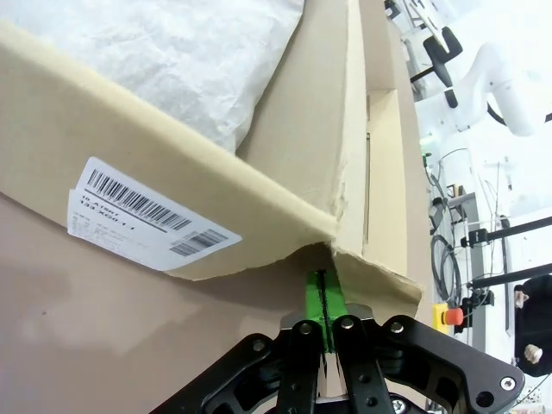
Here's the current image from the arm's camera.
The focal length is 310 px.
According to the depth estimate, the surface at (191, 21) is 11.6 cm from the camera.
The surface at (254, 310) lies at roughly 20.6 cm from the camera.
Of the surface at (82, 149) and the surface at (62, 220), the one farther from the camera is the surface at (62, 220).
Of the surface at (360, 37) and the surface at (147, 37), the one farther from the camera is the surface at (360, 37).
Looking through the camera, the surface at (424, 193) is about 47.6 cm away.
